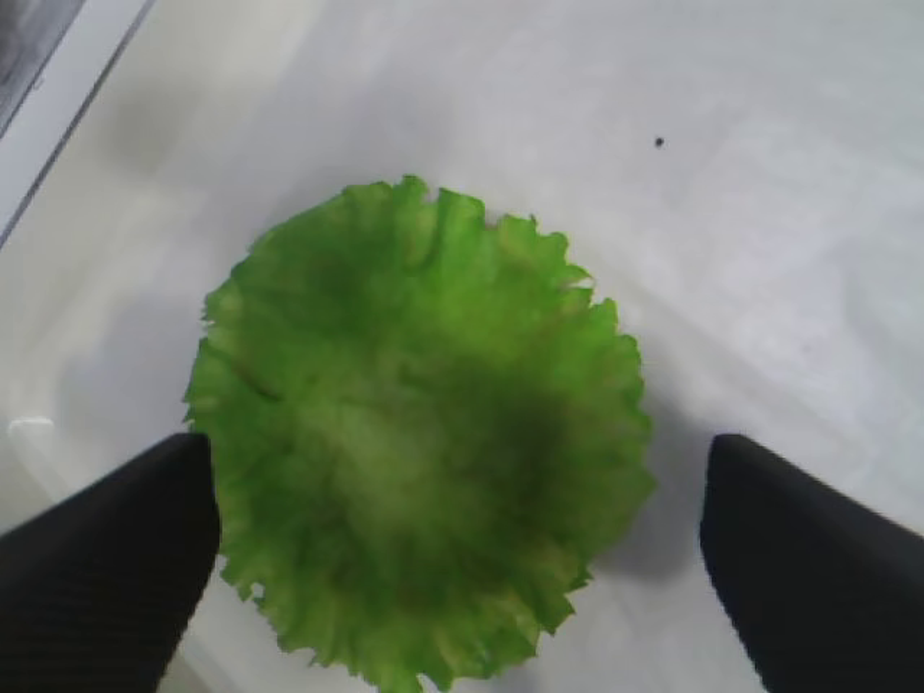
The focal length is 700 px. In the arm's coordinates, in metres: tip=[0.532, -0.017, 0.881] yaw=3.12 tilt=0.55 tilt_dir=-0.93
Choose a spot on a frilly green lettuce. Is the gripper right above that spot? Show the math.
Frilly green lettuce: at (419, 435)
Going straight down, the gripper lands at: (524, 481)
Error right in the picture ~ -0.025 m
Error up in the picture ~ 0.009 m
Picture right, in the arm's axes = (cos(yaw), sin(yaw)) = (cos(3.12), sin(3.12)) = (-1.000, 0.022)
Picture up, in the arm's axes = (-sin(yaw), cos(yaw)) = (-0.022, -1.000)
Move = error right * picture right + error up * picture up = -0.025 * (-1.000, 0.022) + 0.009 * (-0.022, -1.000) = (0.025, -0.010) m
Goal = tip + move = (0.532, -0.017) + (0.025, -0.010) = (0.557, -0.027) m
Distance to move = sqrt(0.025**2 + (-0.010)**2) = 0.027 m
Lined up (within 0.02 m)? 0.027 >= 0.02, so no
